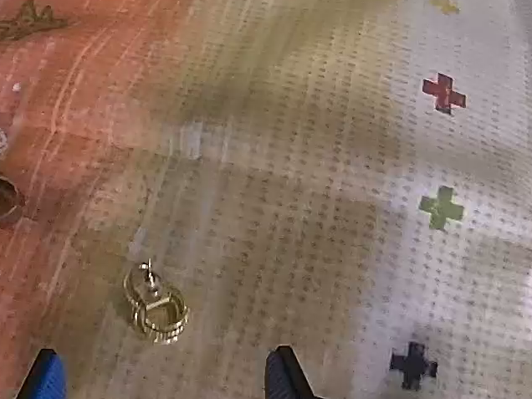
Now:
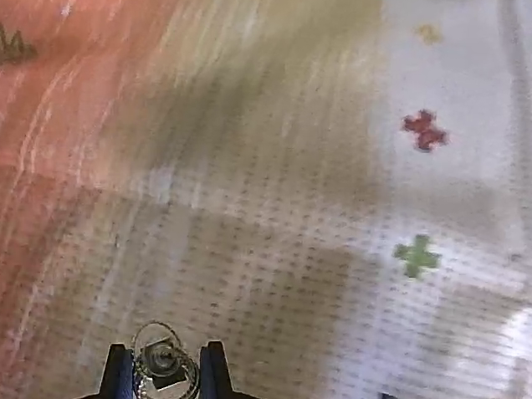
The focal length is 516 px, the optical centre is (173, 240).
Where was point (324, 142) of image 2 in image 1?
[348, 102]
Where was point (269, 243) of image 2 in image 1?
[297, 195]
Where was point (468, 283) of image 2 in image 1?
[491, 234]
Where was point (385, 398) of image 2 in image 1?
[414, 346]
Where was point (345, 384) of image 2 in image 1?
[374, 332]
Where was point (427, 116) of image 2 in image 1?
[445, 80]
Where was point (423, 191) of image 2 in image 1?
[444, 147]
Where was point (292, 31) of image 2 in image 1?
[313, 2]
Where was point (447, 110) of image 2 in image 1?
[465, 75]
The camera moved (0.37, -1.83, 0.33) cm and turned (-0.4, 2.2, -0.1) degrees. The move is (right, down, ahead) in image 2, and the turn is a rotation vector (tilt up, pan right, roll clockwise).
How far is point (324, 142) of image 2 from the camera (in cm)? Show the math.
Match in image 1: (348, 102)
Lens distortion: too large to triangulate
Estimated depth ≈ 18.8 cm
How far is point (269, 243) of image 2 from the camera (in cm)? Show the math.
Match in image 1: (297, 195)
Lens distortion: small
Corrected for the turn = (297, 195) rotated by (0.4, -2.2, 0.1) degrees = (276, 192)
Parallax in y = 192 − 243 = -51 px
Pixels from centre = 192 − 240 = -48 px
Depth = (focal length × move down − pixels from centre × move ahead) / parallax = (516 × (-1.83) − (-48) × 0.33) / (-51) = (-944.28 − (-15.84)) / (-51) = -928.44 / (-51) = 18.2 cm
